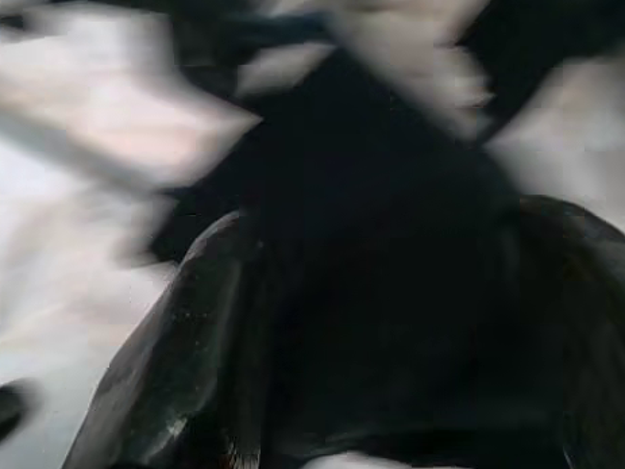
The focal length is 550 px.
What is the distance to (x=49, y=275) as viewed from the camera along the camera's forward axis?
0.83 meters

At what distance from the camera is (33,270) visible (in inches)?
32.46

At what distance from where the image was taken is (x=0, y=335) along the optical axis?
30.98 inches

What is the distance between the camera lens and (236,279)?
0.235ft

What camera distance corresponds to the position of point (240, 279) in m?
0.07

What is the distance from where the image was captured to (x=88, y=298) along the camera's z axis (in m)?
0.83

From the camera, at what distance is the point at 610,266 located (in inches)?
2.98

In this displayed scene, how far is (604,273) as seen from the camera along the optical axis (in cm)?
7.8

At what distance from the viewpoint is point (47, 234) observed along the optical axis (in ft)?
2.77
